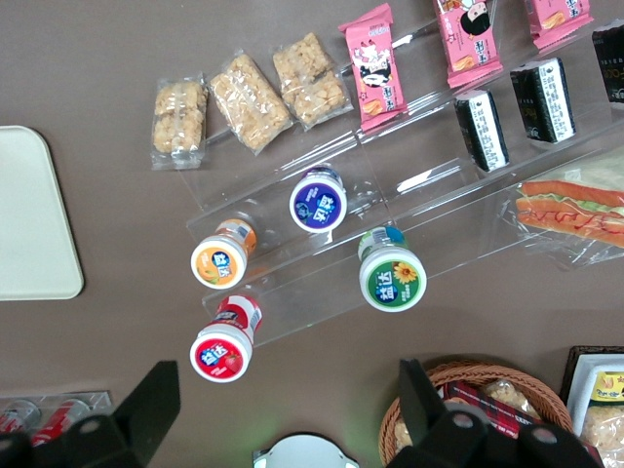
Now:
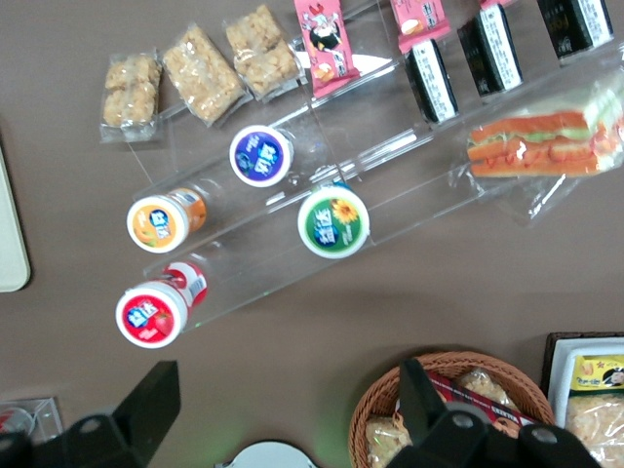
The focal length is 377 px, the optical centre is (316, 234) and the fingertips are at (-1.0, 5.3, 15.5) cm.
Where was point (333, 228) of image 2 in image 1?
[393, 286]
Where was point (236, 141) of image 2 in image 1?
[296, 191]
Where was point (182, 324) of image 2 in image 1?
[248, 360]
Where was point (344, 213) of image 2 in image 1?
[404, 274]
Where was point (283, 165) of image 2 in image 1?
[340, 214]
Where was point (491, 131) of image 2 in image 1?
[543, 189]
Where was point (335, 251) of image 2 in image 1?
[393, 306]
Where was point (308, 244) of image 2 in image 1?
[368, 298]
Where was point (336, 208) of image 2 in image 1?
[397, 269]
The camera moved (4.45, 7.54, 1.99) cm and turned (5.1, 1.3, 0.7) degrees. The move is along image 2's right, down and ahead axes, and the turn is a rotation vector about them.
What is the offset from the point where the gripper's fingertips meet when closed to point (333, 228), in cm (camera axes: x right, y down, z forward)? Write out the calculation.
Same point in image 1: (393, 286)
Lens distortion: small
With the camera's turn undone = (393, 286) rotated by (-5.1, -1.3, -0.7) degrees = (386, 319)
Shift in y = 319 − 228 = 91 px
Pixels from centre = 319 − 234 = 85 px
Depth = (focal length × move down − pixels from centre × move ahead) / shift = (377 × 7.54 − 85 × 1.99) / 91 = (2842.58 − 169.15) / 91 = 2673.43 / 91 = 29.4 cm
Right of the camera = (x − centre x) × depth / focal length = (333 − 316) × 29.4 / 377 = 1.3 cm
Down from the camera = (y − centre y) × depth / focal length = (228 − 234) × 29.4 / 377 = -0.5 cm
Offset = (right, down, depth) − fingertips = (1.3, -0.5, 29.4) − (-1.0, 5.3, 15.5) = (2.3, -5.8, 13.9) cm
If I closed now, would that point be between the fingertips? no
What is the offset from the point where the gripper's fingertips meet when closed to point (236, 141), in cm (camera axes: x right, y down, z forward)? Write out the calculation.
Same point in image 1: (296, 191)
Lens distortion: small
With the camera's turn undone = (296, 191) rotated by (-5.1, -1.3, -0.7) degrees = (287, 225)
Shift in y = 225 − 141 = 84 px
Pixels from centre = 225 − 234 = -9 px
Depth = (focal length × move down − pixels from centre × move ahead) / shift = (377 × 7.54 − (-9) × 1.99) / 84 = (2842.58 − (-17.91)) / 84 = 2860.49 / 84 = 34.1 cm
Right of the camera = (x − centre x) × depth / focal length = (236 − 316) × 34.1 / 377 = -7.2 cm
Down from the camera = (y − centre y) × depth / focal length = (141 − 234) × 34.1 / 377 = -8.4 cm
Offset = (right, down, depth) − fingertips = (-7.2, -8.4, 34.1) − (-1.0, 5.3, 15.5) = (-6.2, -13.7, 18.6) cm
If I closed now, would that point be between the fingertips? no
